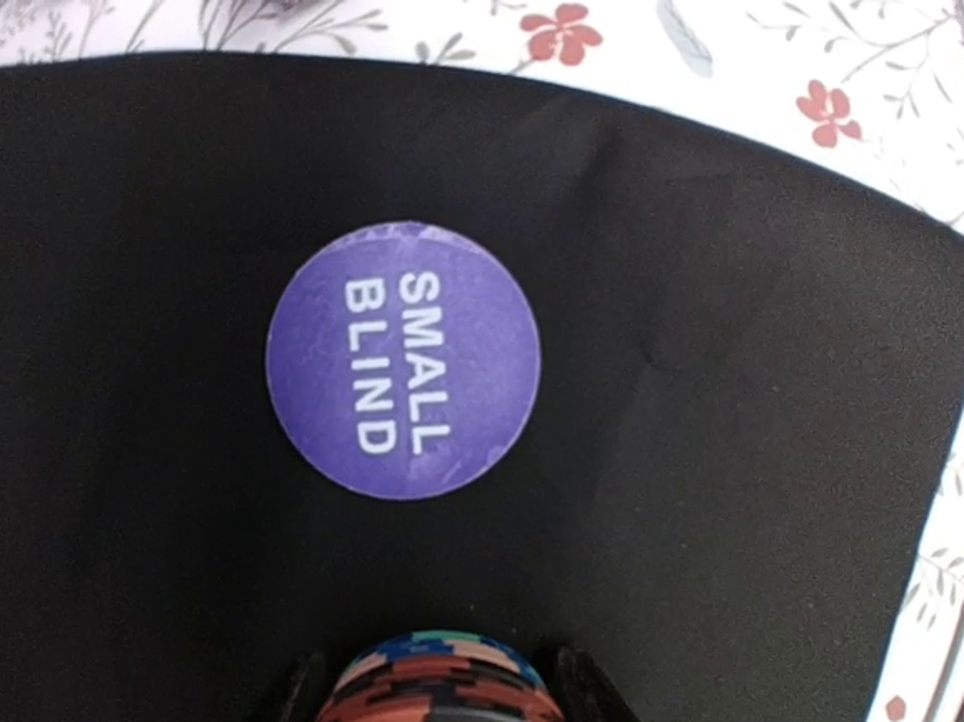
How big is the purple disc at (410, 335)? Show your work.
True span: about 4.7 cm
Edge pixels: (359, 492), (446, 230)
Apparent span = sqrt((446 - 359)^2 + (492 - 230)^2) = 276 px
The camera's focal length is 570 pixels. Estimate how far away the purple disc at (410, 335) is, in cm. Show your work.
Distance from the camera = focal length * true span / apparent span = 570 * 4.7 / 276 = 9.7 cm
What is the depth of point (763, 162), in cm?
9.0
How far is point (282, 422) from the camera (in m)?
0.10
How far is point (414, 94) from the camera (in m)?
0.10
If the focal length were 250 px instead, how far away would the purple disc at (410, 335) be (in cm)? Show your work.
Distance from the camera = focal length * true span / apparent span = 250 * 4.7 / 276 = 4.3 cm
